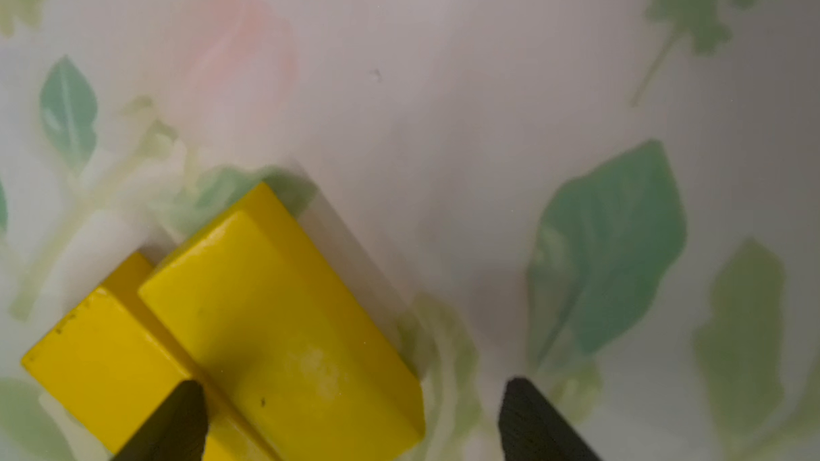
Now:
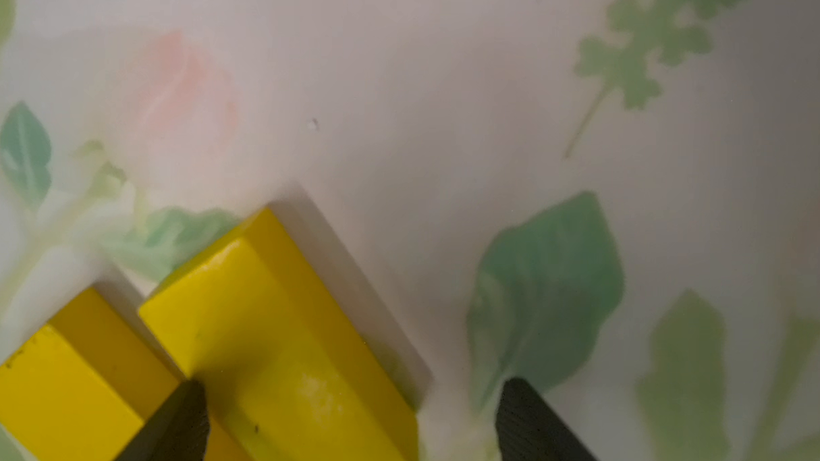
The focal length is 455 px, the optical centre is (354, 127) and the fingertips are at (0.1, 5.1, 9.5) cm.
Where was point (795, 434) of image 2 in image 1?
out of view
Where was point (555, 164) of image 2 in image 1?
[622, 111]
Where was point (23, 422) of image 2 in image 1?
[74, 391]
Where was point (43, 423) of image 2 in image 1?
[95, 391]
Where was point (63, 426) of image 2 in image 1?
[111, 392]
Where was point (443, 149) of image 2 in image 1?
[508, 99]
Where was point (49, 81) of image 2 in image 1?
[96, 34]
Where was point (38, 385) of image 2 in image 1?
[88, 350]
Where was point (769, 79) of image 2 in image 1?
out of view
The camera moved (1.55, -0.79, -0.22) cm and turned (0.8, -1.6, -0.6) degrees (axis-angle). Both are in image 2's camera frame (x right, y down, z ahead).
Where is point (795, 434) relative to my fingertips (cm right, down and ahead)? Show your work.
Same point in image 1: out of view, so can't triangulate
Depth: about 9.8 cm
Right of the camera: about 9.6 cm
Down from the camera: about 6.2 cm
Offset = (right, down, depth) - fingertips = (9.6, 6.2, 9.8) - (0.1, 5.1, 9.5) = (9.5, 1.1, 0.3) cm
Is that point where the fingertips would close? no
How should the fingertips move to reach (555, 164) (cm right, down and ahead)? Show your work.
Same point in image 1: (622, 111)
Lens distortion: small
With the camera's turn undone = (622, 111) rotated by (-0.8, 1.6, 0.6) degrees = (639, 120)
Parallax in x = 639 - 555 = 84 px
Pixels from centre = 639 - 354 = 285 px
Depth = (focal length * move right - pixels from centre * move ahead) / parallax = (455 * 1.55 - 285 * (-0.22)) / 84 = (705.25 - (-62.7)) / 84 = 767.95 / 84 = 9.1 cm
Right of the camera = (x - centre x) * depth / focal length = (555 - 354) * 9.1 / 455 = 4.0 cm
Down from the camera = (y - centre y) * depth / focal length = (164 - 127) * 9.1 / 455 = 0.7 cm
Offset = (right, down, depth) - fingertips = (4.0, 0.7, 9.1) - (0.1, 5.1, 9.5) = (3.9, -4.4, -0.4) cm
Is that point where the fingertips would close? no
